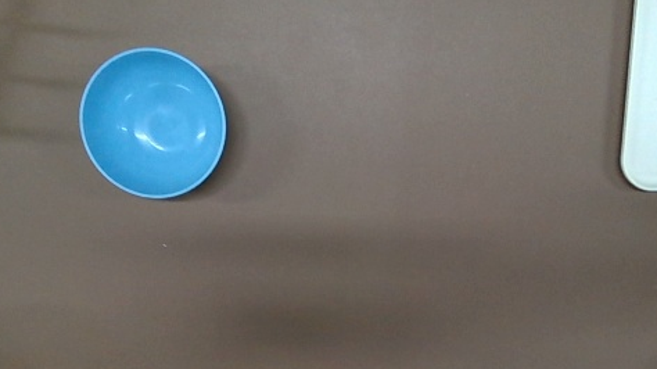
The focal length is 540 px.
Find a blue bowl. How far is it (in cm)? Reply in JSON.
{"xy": [151, 110], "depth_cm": 52.9}
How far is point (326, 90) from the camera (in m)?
0.535
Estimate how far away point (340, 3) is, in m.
0.518
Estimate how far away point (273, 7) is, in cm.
52.0
